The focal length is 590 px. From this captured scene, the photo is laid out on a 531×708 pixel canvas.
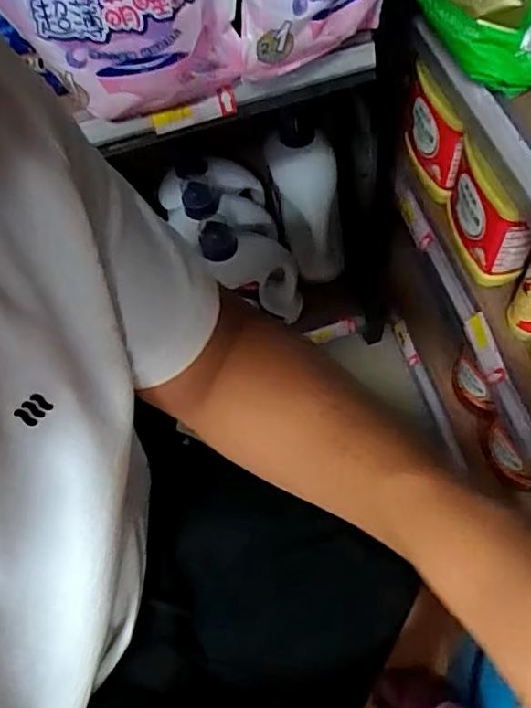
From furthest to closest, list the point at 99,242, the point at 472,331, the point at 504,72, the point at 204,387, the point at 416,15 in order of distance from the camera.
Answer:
the point at 472,331, the point at 416,15, the point at 504,72, the point at 204,387, the point at 99,242

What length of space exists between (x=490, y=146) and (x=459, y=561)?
1.793 ft

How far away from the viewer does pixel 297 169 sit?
3.380ft

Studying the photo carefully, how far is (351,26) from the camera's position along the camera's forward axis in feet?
1.967

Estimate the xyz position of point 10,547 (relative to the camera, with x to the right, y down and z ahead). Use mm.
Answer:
(-131, 99, 312)

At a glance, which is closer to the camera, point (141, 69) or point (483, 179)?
point (141, 69)

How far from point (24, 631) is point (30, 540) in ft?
0.191

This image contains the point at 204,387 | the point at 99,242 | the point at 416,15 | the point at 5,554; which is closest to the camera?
the point at 99,242

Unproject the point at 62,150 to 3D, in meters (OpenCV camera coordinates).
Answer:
(-0.085, -0.086, 0.242)

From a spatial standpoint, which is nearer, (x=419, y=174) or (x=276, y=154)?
(x=419, y=174)

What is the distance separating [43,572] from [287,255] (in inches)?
29.73

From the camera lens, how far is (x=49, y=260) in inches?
10.08

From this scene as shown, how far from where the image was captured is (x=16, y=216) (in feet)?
0.782

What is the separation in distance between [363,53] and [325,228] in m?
0.455

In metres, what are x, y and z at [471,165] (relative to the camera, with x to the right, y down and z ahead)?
(0.249, -0.229, 0.700)

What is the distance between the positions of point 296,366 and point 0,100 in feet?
0.635

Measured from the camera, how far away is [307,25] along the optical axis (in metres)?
0.546

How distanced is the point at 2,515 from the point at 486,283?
648 mm

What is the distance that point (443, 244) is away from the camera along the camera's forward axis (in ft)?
2.667

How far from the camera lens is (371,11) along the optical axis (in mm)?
594

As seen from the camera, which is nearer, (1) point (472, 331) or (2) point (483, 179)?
(2) point (483, 179)

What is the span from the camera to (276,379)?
0.335m

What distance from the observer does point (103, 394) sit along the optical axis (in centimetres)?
30.2
